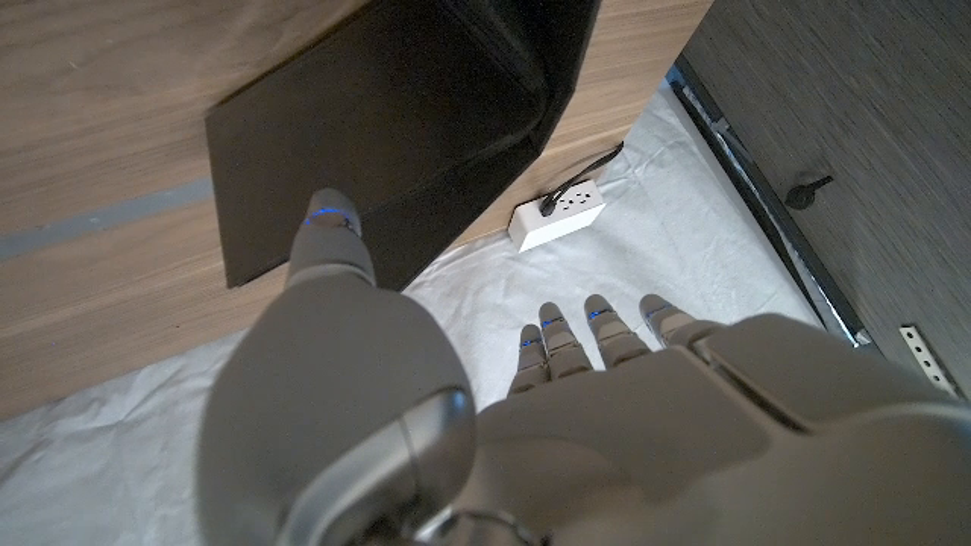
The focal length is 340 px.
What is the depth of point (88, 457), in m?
0.421
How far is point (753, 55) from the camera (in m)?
1.336
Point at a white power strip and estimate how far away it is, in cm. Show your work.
Location: (534, 228)
Opposite edges: (509, 233), (601, 198)
Size in pixels = sqrt((601 - 509)^2 + (233 - 198)^2) = 98 px
Physical size ≈ 15.2 cm
Distance = focal length * physical size / size in pixels = 340 * 15.2 / 98 = 52.7 cm
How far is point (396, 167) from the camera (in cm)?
16.5
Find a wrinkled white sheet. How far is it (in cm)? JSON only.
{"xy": [99, 449], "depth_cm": 42.5}
